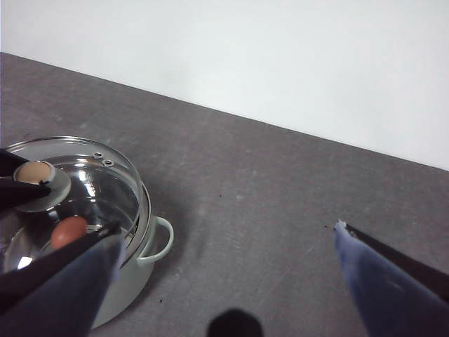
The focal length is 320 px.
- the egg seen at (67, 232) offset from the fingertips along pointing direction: 245 mm
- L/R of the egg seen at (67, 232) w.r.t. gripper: Left
